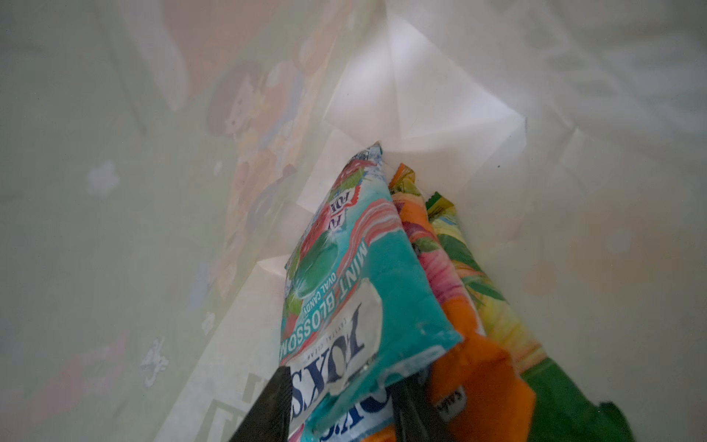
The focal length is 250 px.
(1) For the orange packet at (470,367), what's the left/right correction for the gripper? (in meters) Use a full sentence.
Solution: In the left-right direction, the orange packet at (470,367) is displaced from the claw by 0.043 meters to the right.
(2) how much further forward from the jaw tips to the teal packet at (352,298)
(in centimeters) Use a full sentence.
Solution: The approach-axis offset between the TCP and the teal packet at (352,298) is 1.7 centimeters.
